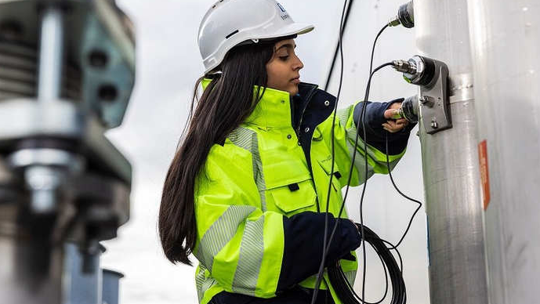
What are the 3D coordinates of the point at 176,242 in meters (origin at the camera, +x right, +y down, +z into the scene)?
(-0.33, 0.32, 2.51)

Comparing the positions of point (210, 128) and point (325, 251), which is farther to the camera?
point (210, 128)

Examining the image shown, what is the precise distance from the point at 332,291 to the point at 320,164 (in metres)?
0.52

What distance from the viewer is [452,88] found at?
7.62ft

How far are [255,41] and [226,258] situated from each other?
1.01 meters

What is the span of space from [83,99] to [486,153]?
156 centimetres

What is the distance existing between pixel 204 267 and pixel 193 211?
27 cm

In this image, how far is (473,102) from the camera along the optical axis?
2294 millimetres

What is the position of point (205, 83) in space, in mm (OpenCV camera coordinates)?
(-272, -290, 3008)

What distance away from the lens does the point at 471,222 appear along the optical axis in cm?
220

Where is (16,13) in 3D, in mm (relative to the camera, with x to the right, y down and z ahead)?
(-155, -85, 436)

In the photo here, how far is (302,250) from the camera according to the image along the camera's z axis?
90.3 inches

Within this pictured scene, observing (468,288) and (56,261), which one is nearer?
(56,261)

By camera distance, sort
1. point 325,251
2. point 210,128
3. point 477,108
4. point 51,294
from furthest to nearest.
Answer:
1. point 210,128
2. point 325,251
3. point 477,108
4. point 51,294

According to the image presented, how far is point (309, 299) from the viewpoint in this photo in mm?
2485

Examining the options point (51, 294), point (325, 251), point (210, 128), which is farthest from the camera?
point (210, 128)

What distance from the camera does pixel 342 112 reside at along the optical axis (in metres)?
3.01

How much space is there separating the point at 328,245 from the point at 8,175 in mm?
1914

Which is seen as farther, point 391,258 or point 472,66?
point 391,258

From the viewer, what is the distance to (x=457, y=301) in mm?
2193

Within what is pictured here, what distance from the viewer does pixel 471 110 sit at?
2278mm

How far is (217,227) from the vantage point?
236 cm

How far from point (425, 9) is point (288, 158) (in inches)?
28.7
